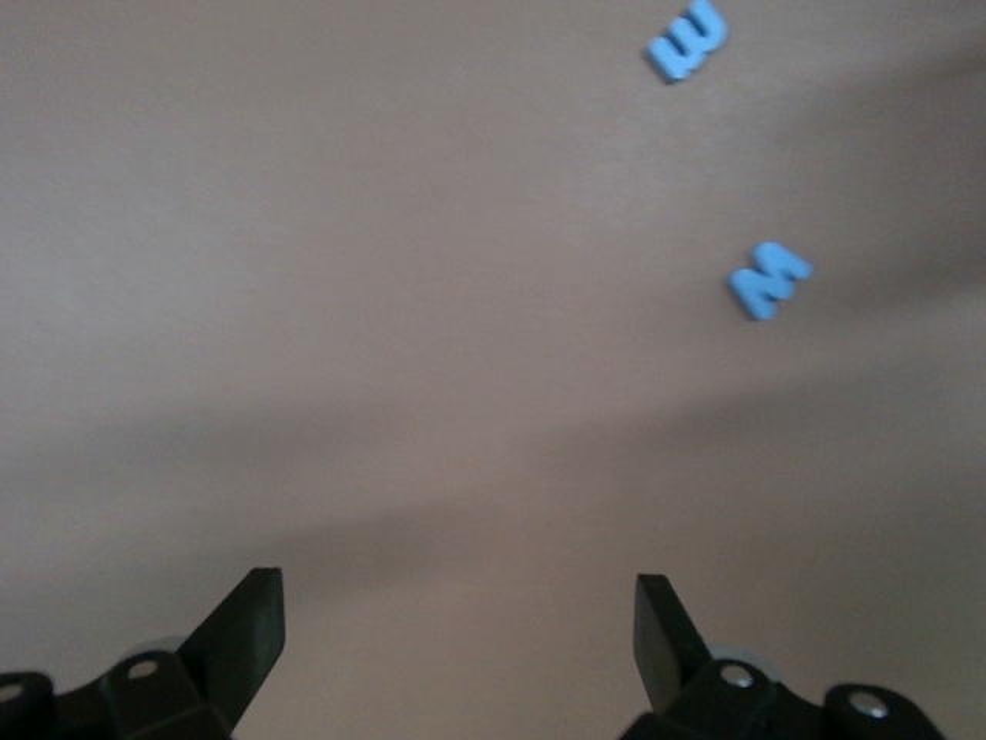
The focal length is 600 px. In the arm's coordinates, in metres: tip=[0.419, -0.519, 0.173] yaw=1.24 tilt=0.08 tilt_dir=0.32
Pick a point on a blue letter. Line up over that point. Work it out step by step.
Blue letter: at (761, 285)
Spot straight below the gripper: (465, 438)
Gap right in the image ≈ 0.168 m
Gap up in the image ≈ 0.084 m
Image right, in the arm's axes = (cos(yaw), sin(yaw)) = (cos(1.24), sin(1.24)) = (0.325, 0.946)
Image up, in the arm's axes = (-sin(yaw), cos(yaw)) = (-0.946, 0.325)
Move = gap right · image right + gap up · image up = 0.168 · (0.325, 0.946) + 0.084 · (-0.946, 0.325) = (-0.025, 0.186) m
New position = tip + move = (0.419, -0.519) + (-0.025, 0.186) = (0.394, -0.333) m
Distance to move = √((-0.025)² + 0.186²) = 0.188 m
Lined up before the move (within 0.02 m)? 0.188 ≥ 0.02, so no
